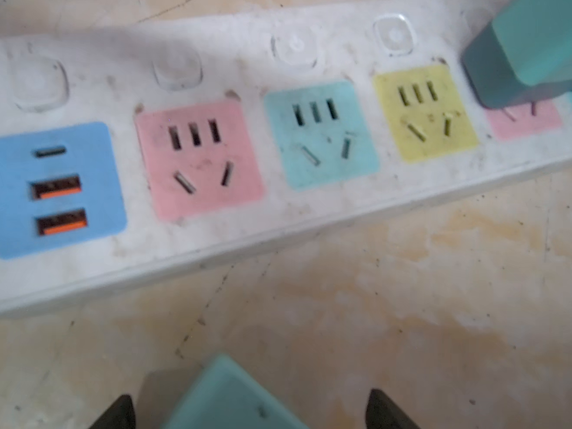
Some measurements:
A hand reaching in from which edge of the photo is less likely to knock the white power strip, left or right? Answer: right
To approach the blue square socket block at x=56, y=202 from its side facing toward the gripper, should you come in from the right or left, in the camera's view? Answer: right
Were the photo printed and hung upside down on a wall, which of the white power strip or the blue square socket block at x=56, y=202 would be seen nearer the ceiling? Answer: the blue square socket block
If y counts upward from the bottom of the image, does max(y of the white power strip, y of the blue square socket block at x=56, y=202) equal the y of the white power strip? Answer: yes
